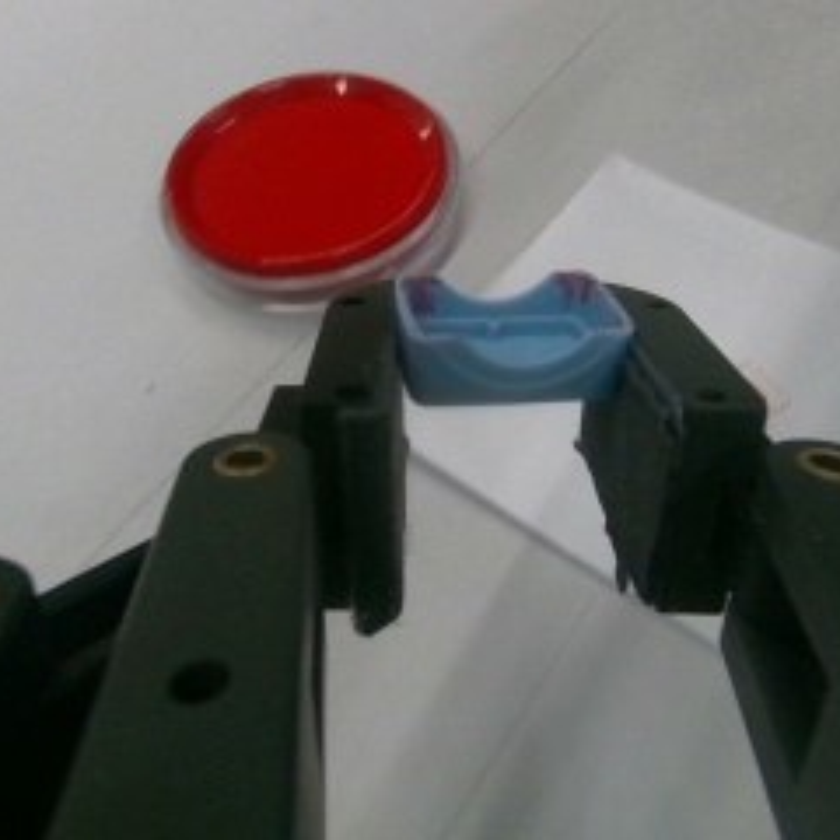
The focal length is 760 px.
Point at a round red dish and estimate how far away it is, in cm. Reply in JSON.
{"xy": [313, 166], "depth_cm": 20.3}
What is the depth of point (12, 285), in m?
0.21
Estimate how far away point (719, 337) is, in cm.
18.0
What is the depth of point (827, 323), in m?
0.18
